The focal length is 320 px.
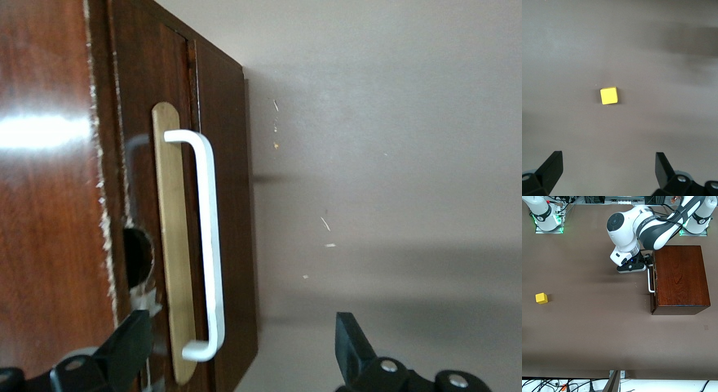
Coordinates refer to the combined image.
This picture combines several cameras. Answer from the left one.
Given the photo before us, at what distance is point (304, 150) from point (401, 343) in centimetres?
23.1

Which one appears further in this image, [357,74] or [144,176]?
[357,74]

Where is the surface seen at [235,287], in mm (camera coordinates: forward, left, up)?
(320, 29, -89)

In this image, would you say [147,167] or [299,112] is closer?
[147,167]

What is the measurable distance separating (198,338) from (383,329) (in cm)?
20.4

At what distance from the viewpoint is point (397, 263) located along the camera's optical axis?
1.071ft

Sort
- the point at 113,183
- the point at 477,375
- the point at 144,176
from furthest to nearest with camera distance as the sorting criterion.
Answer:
the point at 477,375, the point at 144,176, the point at 113,183

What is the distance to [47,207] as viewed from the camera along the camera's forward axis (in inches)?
7.49

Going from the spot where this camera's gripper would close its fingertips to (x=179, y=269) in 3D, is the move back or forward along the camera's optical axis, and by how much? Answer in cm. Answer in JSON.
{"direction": "forward", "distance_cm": 6.7}

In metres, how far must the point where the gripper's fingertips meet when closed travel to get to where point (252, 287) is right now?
0.211

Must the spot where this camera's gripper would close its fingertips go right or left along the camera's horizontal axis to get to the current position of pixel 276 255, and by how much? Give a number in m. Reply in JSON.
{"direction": "right", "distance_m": 0.025}

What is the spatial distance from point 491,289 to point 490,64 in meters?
0.209

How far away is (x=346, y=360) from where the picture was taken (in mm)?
128

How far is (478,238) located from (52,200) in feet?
1.156

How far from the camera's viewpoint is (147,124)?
204 mm

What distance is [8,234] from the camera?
205 mm

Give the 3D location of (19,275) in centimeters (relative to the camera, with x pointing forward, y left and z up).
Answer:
(20.6, 16.1, -5.0)

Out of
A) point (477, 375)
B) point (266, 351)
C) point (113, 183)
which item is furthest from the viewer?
point (266, 351)

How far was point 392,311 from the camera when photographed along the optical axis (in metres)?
0.333

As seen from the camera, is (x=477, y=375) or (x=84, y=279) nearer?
(x=84, y=279)

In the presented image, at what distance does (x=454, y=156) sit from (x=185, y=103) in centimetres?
25.1

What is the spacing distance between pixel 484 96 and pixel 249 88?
0.759 ft

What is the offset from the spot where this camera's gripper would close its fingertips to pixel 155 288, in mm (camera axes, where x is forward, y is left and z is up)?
(45, 61, 3)

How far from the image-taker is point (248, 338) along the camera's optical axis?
355 mm

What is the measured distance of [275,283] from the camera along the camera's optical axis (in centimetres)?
37.3

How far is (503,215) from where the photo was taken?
0.955 feet

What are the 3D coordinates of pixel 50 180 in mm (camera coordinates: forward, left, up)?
(187, 127, 11)
